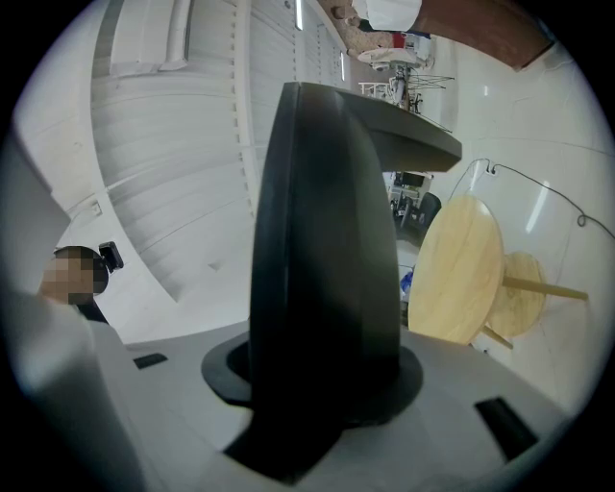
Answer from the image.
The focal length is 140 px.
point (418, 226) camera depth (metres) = 1.1
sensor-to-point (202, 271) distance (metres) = 1.6
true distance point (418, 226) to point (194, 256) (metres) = 2.4
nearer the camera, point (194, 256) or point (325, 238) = point (325, 238)
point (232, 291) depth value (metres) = 1.5
